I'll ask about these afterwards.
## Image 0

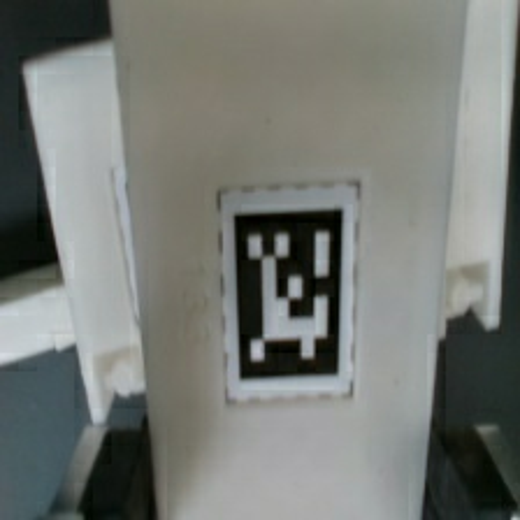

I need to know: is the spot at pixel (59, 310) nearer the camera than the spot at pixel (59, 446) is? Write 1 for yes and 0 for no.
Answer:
1
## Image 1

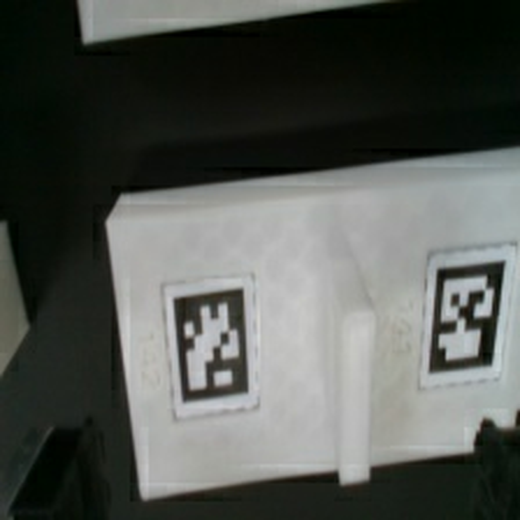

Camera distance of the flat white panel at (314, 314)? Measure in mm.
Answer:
106
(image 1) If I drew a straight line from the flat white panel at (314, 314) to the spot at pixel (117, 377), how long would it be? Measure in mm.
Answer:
66
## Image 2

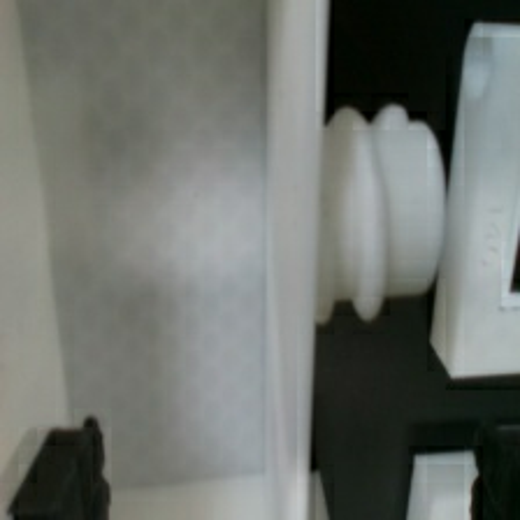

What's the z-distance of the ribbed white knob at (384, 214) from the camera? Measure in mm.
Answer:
69
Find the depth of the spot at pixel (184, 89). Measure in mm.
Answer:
96
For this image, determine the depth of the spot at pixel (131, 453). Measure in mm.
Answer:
115
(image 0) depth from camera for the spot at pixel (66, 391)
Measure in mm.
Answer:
239
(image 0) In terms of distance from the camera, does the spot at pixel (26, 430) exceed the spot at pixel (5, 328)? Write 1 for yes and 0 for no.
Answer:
1
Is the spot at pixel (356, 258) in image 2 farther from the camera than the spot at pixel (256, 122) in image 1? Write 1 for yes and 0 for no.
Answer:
0
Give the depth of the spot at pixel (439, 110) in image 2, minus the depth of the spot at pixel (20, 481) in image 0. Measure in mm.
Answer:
-146
